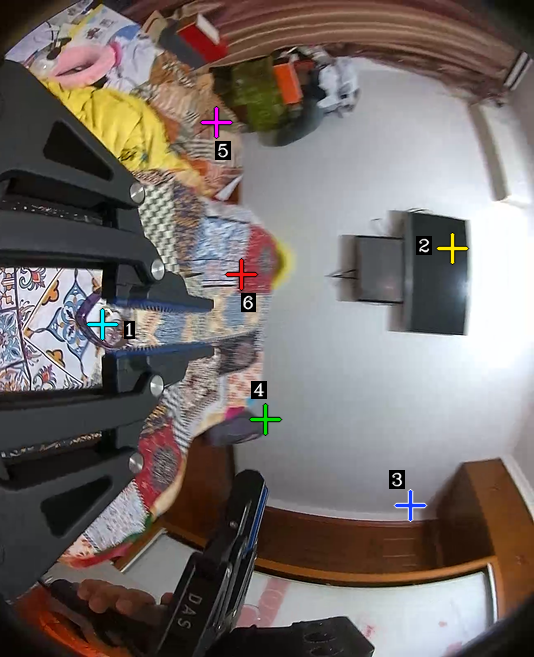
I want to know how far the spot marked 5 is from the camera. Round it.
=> That's 0.8 metres.
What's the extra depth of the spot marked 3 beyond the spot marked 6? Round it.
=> 0.8 metres more distance.
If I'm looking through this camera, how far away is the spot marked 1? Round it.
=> About 0.3 metres from the camera.
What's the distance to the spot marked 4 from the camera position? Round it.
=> 1.8 metres, roughly.
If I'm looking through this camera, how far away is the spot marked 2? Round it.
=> 1.2 metres, roughly.
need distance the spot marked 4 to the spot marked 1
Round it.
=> My estimate is 1.7 metres.
